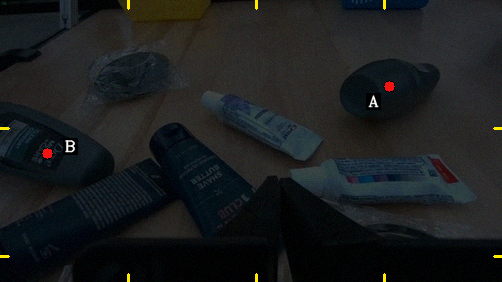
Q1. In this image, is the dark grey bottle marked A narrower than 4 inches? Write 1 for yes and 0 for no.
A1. 1

